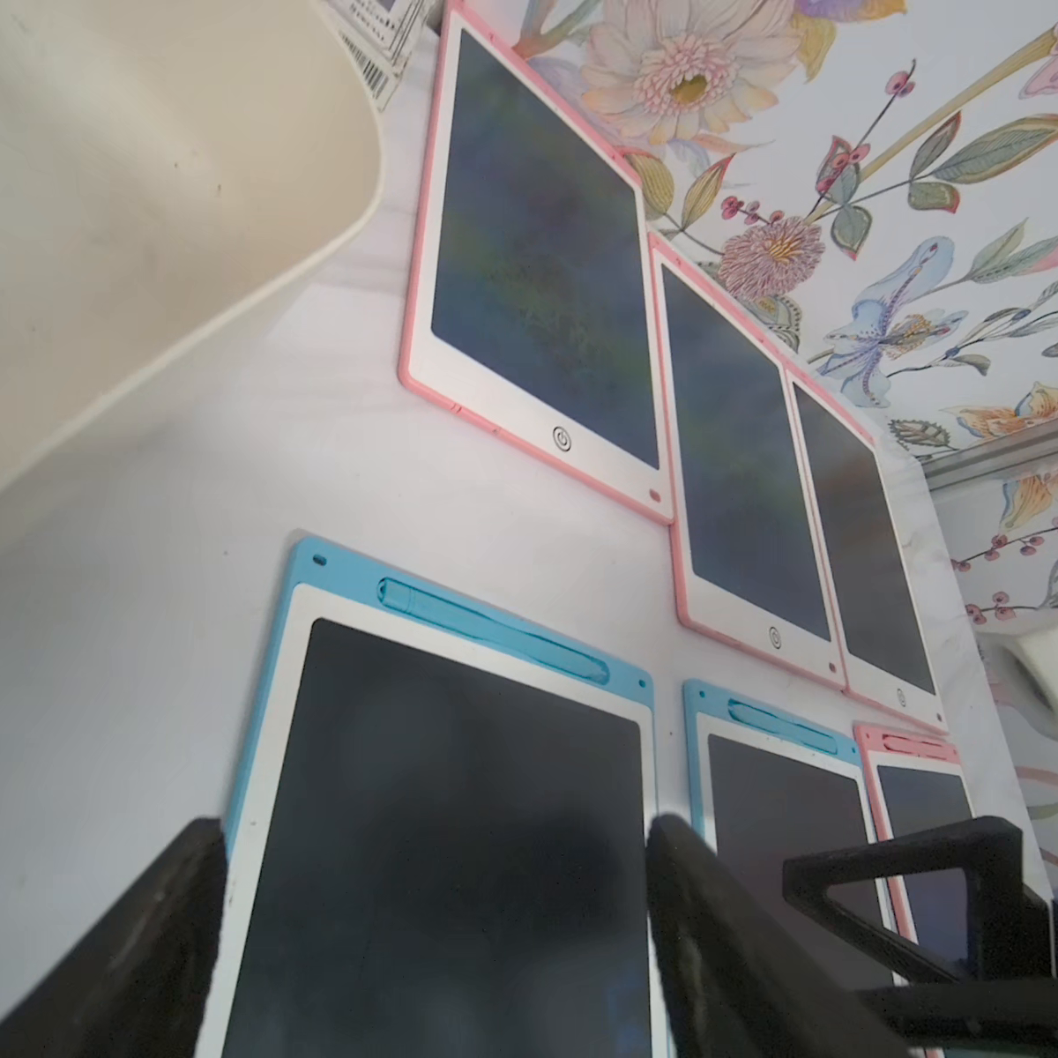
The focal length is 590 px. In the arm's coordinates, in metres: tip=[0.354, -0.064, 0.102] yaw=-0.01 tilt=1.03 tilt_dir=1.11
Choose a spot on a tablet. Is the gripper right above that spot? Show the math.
Tablet: pixel (455, 823)
Spot straight below the gripper: (246, 828)
Error right in the picture ≈ 0.072 m
Error up in the picture ≈ 0.000 m
Picture right, in the arm's axes = (cos(yaw), sin(yaw)) = (cos(-0.01), sin(-0.01)) = (1.000, -0.010)
Picture up, in the arm's axes = (-sin(yaw), cos(yaw)) = (0.010, 1.000)
Move = error right · picture right + error up · picture up = 0.072 · (1.000, -0.010) + 0.000 · (0.010, 1.000) = (0.072, -0.001) m
New position = tip + move = (0.354, -0.064) + (0.072, -0.001) = (0.426, -0.065) m
Distance to move = √(0.072² + (-0.001)²) = 0.072 m
Lined up (within 0.02 m)? 0.072 ≥ 0.02, so no
